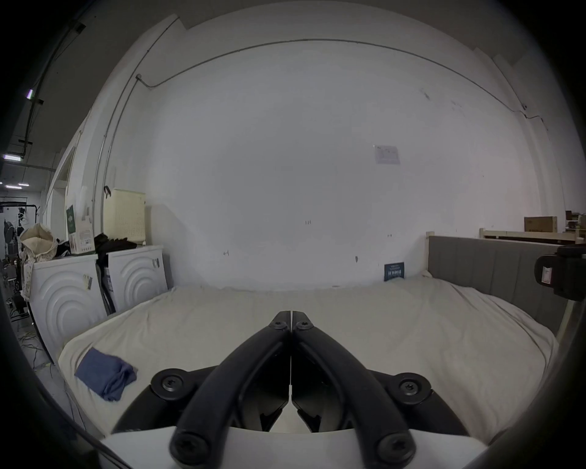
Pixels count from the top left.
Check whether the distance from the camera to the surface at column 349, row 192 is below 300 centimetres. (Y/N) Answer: Y.
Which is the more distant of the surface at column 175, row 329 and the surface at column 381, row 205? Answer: The surface at column 381, row 205.
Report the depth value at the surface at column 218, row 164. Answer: 126.2 centimetres.
